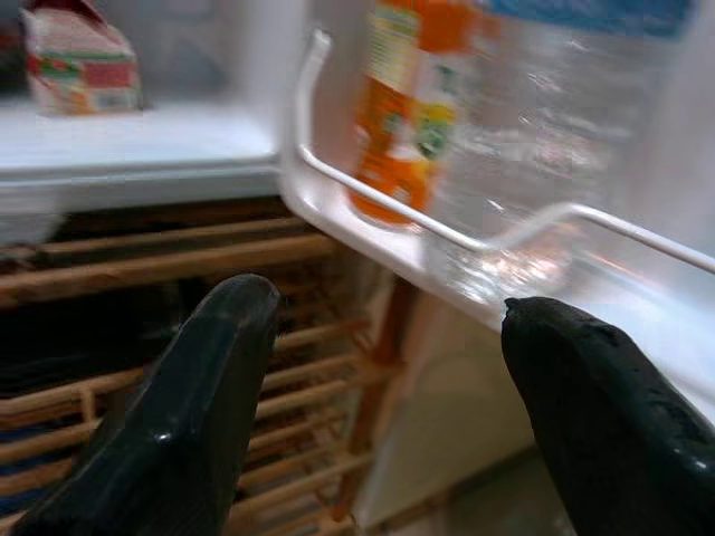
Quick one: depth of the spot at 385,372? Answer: 50.2cm
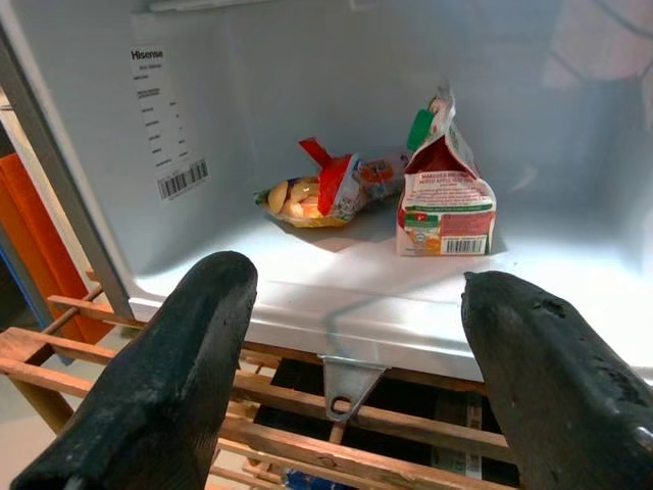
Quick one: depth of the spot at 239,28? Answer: 37.6cm
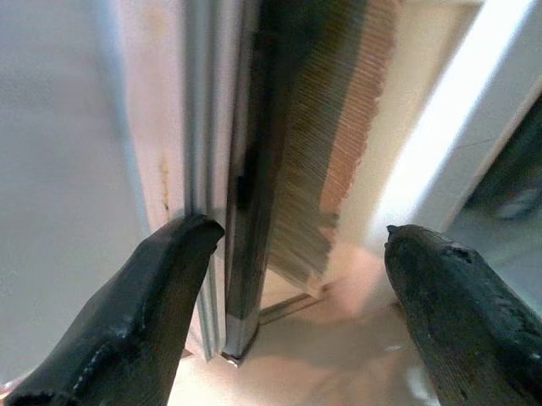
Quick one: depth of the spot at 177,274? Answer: 7.4cm
